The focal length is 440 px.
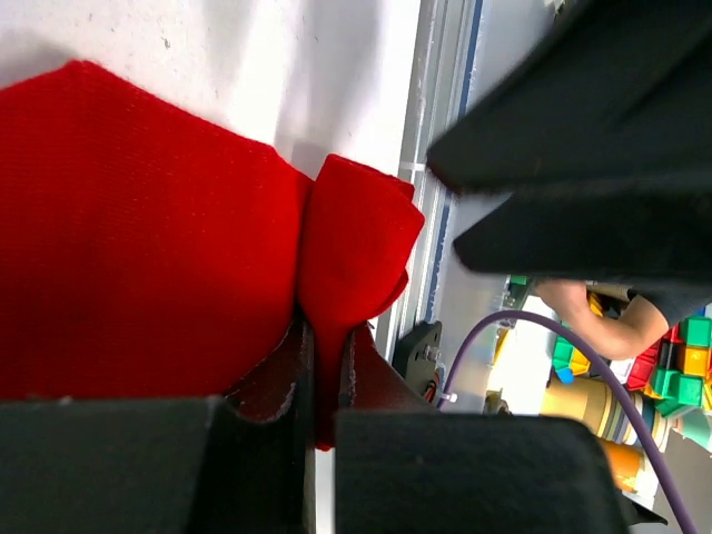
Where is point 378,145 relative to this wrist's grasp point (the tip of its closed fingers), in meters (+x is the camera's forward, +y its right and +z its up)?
(0.039, 0.016, 0.072)

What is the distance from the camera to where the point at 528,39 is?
1.425ft

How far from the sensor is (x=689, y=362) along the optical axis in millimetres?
1943

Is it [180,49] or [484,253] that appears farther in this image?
[484,253]

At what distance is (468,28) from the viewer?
0.259 meters

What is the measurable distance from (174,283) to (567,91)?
0.093 metres

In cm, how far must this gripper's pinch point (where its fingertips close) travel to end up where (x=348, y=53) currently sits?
9.3

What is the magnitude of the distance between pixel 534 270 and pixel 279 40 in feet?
0.330

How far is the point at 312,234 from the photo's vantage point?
12.9 centimetres

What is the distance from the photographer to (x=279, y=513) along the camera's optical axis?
61 millimetres

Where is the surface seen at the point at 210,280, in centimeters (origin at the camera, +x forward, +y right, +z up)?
(10.3, -3.4, -0.3)

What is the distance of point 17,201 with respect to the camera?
0.219 feet

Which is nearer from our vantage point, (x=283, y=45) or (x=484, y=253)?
(x=283, y=45)

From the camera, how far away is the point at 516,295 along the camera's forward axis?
0.811 metres

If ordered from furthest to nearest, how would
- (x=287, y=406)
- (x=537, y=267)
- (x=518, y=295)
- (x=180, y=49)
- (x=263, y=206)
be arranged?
(x=518, y=295) → (x=537, y=267) → (x=263, y=206) → (x=180, y=49) → (x=287, y=406)

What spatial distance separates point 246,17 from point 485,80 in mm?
244

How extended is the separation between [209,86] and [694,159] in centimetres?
10.0

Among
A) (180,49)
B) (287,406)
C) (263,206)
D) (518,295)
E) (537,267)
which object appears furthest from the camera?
(518,295)

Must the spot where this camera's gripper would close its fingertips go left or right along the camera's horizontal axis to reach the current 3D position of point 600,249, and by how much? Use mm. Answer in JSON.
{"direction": "right", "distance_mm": 80}

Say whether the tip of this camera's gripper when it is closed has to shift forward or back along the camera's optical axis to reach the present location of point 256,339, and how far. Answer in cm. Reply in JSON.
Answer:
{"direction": "back", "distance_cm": 3.2}

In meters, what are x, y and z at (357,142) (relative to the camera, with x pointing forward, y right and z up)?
(0.171, 0.001, 0.050)

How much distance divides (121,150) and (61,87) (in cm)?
1.4

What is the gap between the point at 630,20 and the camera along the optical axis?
0.294ft

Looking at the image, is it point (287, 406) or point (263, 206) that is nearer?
point (287, 406)

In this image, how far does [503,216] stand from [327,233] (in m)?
0.060

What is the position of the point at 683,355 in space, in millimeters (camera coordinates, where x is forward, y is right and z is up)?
(1963, 1502, -390)

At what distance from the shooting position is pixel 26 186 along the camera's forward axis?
67 mm
